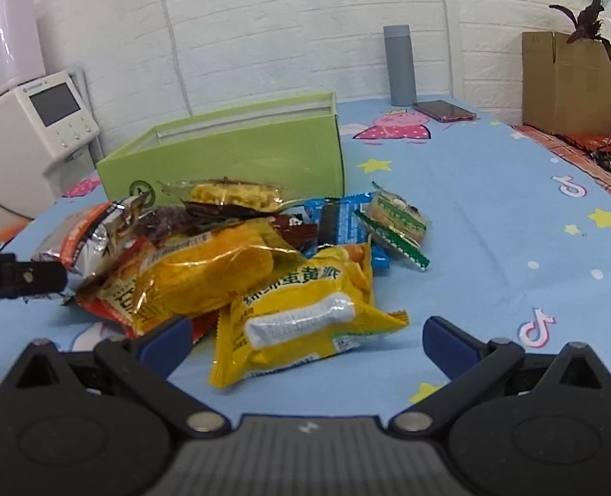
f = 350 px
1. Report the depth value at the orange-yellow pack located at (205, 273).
Looking through the camera, the orange-yellow pack located at (205, 273) is about 0.200m away.
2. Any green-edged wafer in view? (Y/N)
Y
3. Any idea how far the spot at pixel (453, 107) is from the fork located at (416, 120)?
I don't see a fork.
